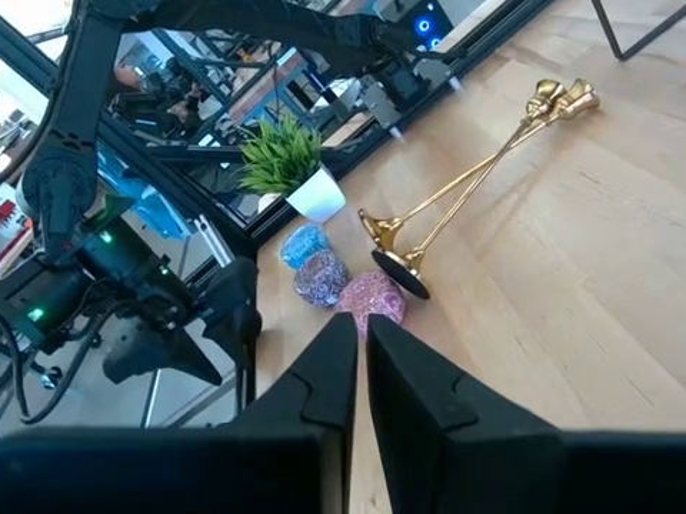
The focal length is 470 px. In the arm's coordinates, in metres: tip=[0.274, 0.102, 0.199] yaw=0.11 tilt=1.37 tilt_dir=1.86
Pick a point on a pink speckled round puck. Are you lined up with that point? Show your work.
Pink speckled round puck: pixel (372, 294)
Spot straight below the gripper: below the image
Gap right in the image: about -0.107 m
Gap up in the image: about 0.241 m
Image right, in the arm's axes = (cos(yaw), sin(yaw)) = (cos(0.11), sin(0.11)) = (0.994, 0.110)
Image up, in the arm's axes = (-sin(yaw), cos(yaw)) = (-0.110, 0.994)
Move = gap right * image right + gap up * image up = -0.107 * (0.994, 0.110) + 0.241 * (-0.110, 0.994) = (-0.133, 0.228) m
Target = tip + move = (0.274, 0.102) + (-0.133, 0.228) = (0.141, 0.330) m
Distance to move = sqrt((-0.133)^2 + 0.228^2) = 0.264 m
Lined up (within 0.02 m)? 0.264 >= 0.02, so no
